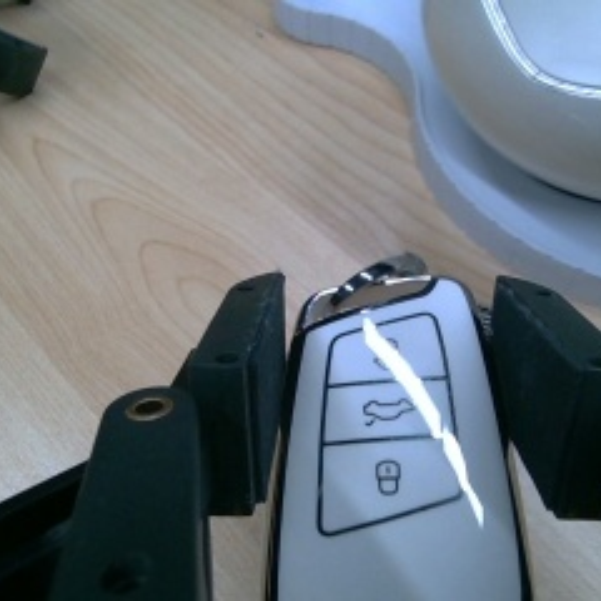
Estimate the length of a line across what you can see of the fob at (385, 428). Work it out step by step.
Physical span ≈ 3.5 cm
Endpoints: (284, 428), (497, 428)
Apparent span = 497 − 284 = 213 px
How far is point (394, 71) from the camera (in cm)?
22.6
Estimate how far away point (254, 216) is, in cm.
19.4
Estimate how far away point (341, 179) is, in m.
0.203
